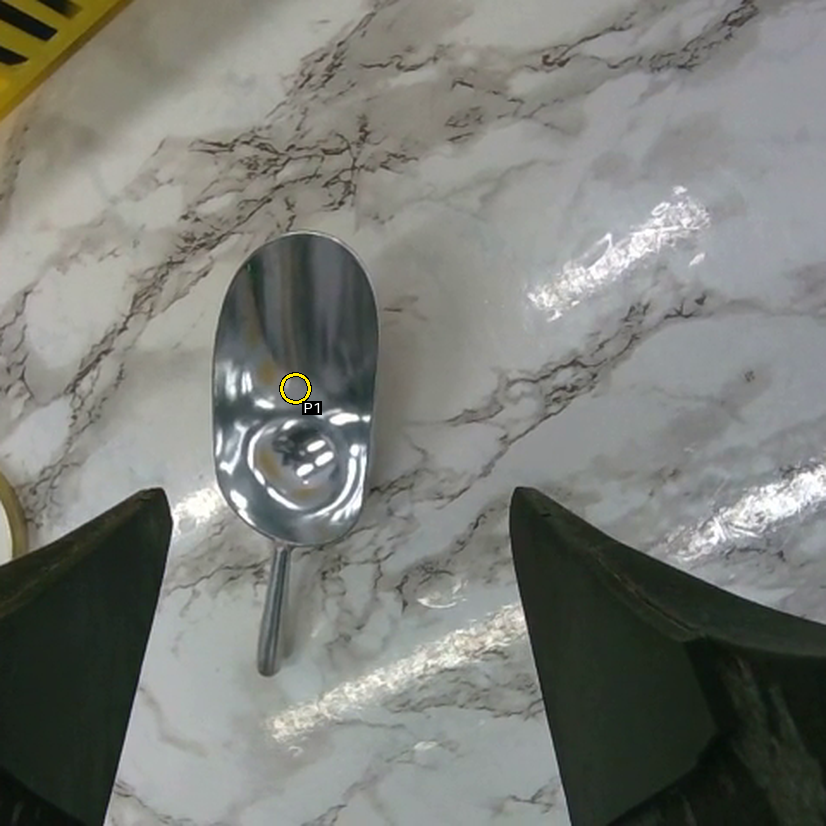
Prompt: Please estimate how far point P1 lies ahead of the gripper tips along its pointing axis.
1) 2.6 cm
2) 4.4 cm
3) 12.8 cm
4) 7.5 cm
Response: 4

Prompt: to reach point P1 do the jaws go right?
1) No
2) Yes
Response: 1

